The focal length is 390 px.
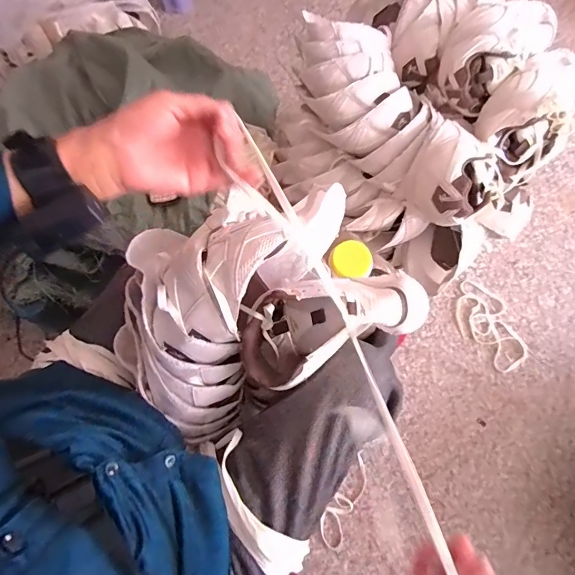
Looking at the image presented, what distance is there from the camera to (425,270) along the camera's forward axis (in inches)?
29.66

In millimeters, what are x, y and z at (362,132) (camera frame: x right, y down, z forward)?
(116, -238, 598)

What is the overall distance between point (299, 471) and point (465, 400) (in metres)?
0.583

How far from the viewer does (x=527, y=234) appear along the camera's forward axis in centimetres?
98.3

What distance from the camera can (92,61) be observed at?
97.2 cm

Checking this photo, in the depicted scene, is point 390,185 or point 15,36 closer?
point 390,185

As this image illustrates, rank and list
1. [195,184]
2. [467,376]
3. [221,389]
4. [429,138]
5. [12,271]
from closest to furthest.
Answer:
[195,184]
[221,389]
[429,138]
[12,271]
[467,376]

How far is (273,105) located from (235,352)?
779 millimetres

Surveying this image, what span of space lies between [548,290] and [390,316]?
0.732 metres

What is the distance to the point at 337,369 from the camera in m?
0.442

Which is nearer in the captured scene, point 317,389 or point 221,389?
point 317,389

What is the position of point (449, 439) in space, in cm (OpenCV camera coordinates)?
(34.7, 32.6, 83.1)

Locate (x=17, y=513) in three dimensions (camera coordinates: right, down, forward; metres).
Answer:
(-0.168, 0.141, 0.241)

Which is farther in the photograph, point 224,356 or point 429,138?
point 429,138

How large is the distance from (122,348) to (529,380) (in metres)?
0.846

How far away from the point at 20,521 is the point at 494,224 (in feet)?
2.312

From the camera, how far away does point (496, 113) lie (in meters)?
0.587

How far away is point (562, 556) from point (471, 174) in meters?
0.763

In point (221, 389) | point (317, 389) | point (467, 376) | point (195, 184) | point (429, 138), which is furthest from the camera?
point (467, 376)

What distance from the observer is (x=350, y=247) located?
0.553m

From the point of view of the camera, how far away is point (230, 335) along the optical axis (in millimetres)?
447

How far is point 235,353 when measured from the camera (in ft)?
1.561

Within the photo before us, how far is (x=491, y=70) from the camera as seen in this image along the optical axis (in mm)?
572
